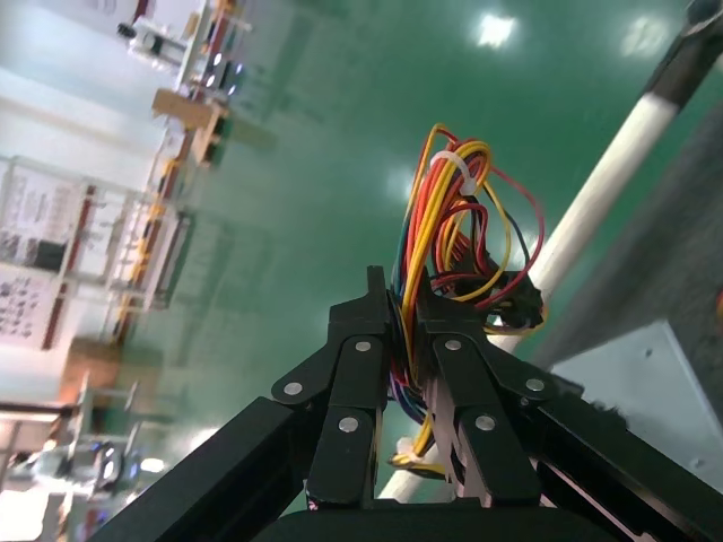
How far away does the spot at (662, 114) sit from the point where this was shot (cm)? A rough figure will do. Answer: 36 centimetres.
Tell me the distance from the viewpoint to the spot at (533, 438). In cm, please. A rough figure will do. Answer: 10 centimetres.
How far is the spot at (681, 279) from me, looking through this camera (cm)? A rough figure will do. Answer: 38 centimetres.
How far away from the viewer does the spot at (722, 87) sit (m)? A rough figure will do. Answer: 0.39 metres.
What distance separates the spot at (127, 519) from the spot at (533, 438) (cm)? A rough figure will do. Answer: 8 centimetres.
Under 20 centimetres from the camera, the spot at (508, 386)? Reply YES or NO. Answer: YES.
